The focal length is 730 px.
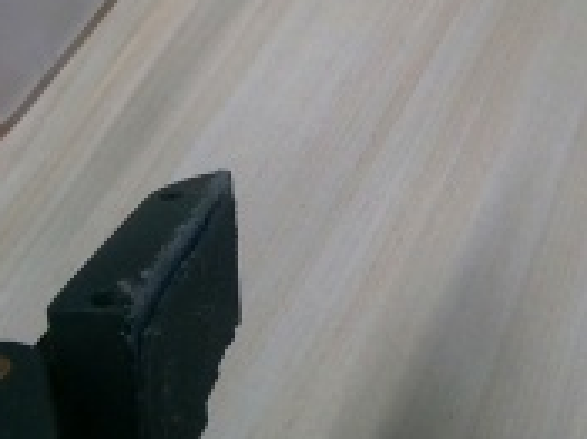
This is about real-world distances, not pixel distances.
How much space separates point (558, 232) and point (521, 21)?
63mm

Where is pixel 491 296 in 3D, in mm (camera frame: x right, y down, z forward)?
(44, 17, 156)

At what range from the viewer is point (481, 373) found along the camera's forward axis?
150 millimetres

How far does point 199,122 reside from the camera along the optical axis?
0.585ft

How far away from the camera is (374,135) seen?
0.17m

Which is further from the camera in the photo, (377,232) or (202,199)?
(377,232)

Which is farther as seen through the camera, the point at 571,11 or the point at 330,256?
the point at 571,11

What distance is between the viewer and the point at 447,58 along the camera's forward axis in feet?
0.60

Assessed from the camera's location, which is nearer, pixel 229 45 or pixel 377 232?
pixel 377 232

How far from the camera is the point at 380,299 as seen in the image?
0.16 meters

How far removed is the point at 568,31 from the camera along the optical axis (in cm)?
18.6

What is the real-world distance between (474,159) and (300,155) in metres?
0.04

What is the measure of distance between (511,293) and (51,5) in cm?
11.9

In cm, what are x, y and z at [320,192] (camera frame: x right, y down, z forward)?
(0.7, -0.6, 16.9)

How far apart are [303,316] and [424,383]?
0.095ft

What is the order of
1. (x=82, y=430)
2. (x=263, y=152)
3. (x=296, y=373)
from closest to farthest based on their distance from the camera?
(x=82, y=430) → (x=296, y=373) → (x=263, y=152)

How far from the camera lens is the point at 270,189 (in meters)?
0.17

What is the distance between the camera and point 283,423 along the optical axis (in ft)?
0.48

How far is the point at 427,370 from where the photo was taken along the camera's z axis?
15.0 cm

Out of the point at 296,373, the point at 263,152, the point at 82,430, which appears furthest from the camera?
the point at 263,152

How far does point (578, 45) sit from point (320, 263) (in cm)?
9.2

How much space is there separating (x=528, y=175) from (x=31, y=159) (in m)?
0.12

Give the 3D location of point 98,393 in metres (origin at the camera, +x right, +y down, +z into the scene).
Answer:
(-0.017, 0.016, 0.071)
